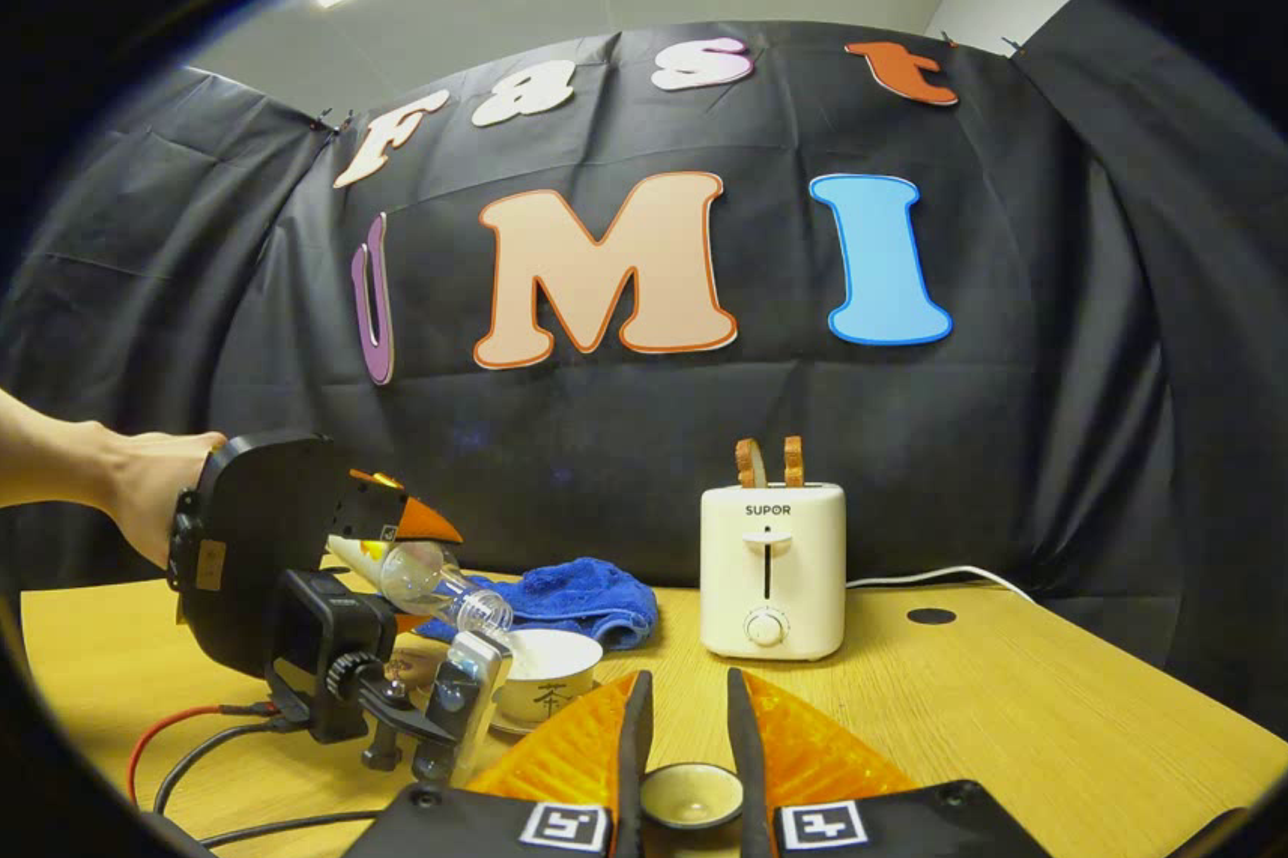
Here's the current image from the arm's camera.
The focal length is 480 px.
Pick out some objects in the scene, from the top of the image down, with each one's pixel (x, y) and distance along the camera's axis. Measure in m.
- orange letter: [659, 239]; 0.595 m
- blue letter: [887, 302]; 0.556 m
- white toaster: [771, 577]; 0.381 m
- blue towel: [595, 598]; 0.454 m
- small ceramic cup: [549, 669]; 0.288 m
- white bowl: [687, 795]; 0.088 m

